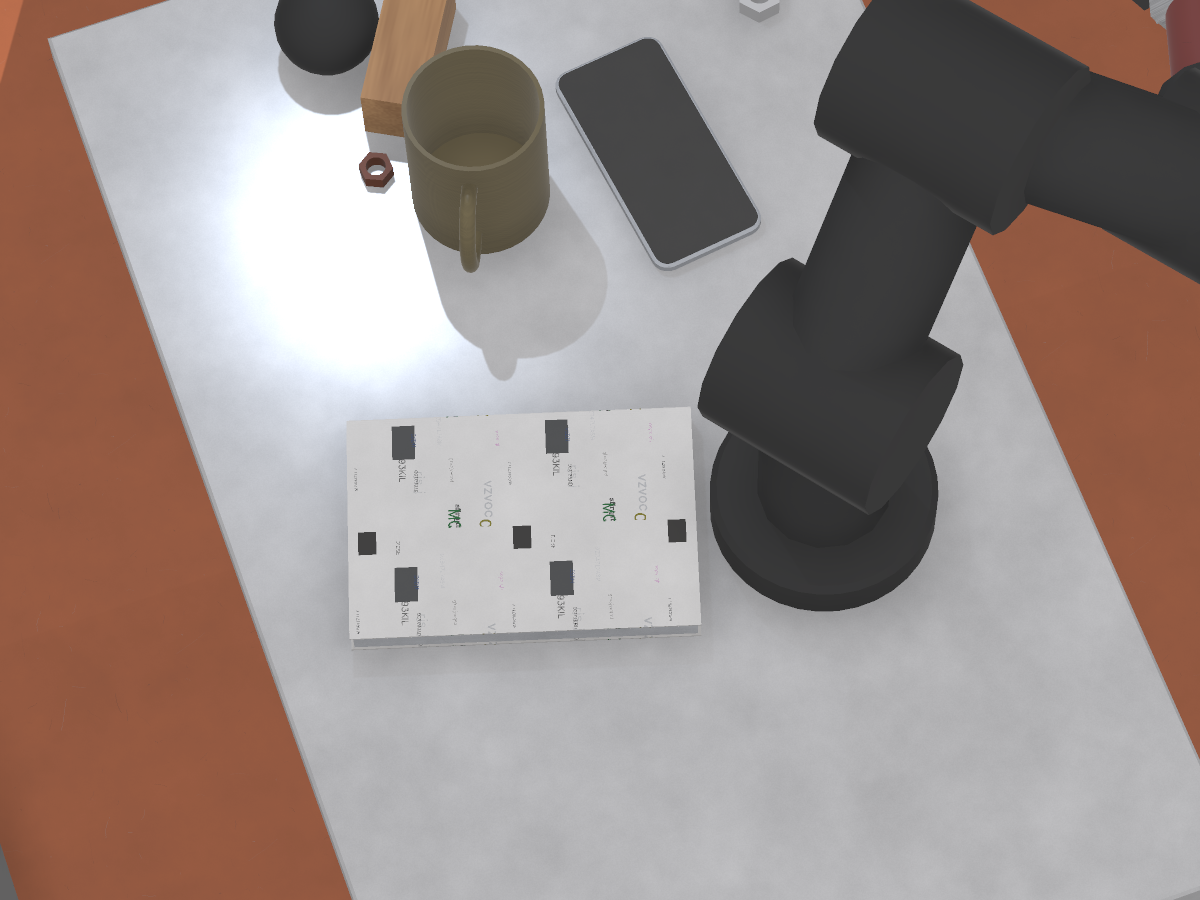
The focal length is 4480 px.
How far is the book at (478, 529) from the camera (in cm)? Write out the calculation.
Real size ≈ 21.1 cm
Edges: (348, 535), (695, 521)
Size in pixels = sqrt((695 - 348)^2 + (535 - 521)^2) = 347 px
Depth = focal length * real size / size in pixels = 4480 * 21.1 / 347 = 272.4 cm
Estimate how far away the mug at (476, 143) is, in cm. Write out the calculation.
Real size ≈ 13.6 cm
Edges: (465, 46), (490, 252)
Size in pixels = sqrt((490 - 465)^2 + (252 - 46)^2) = 208 px
Depth = focal length * real size / size in pixels = 4480 * 13.6 / 208 = 292.9 cm
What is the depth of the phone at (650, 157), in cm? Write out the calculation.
Real size ≈ 7.5 cm
Edges: (607, 182), (708, 124)
Size in pixels = sqrt((708 - 607)^2 + (182 - 124)^2) = 116 px
Depth = focal length * real size / size in pixels = 4480 * 7.5 / 116 = 289.7 cm
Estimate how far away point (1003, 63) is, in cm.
242.3
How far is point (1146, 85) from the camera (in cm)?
360.6
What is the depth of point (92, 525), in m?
3.47
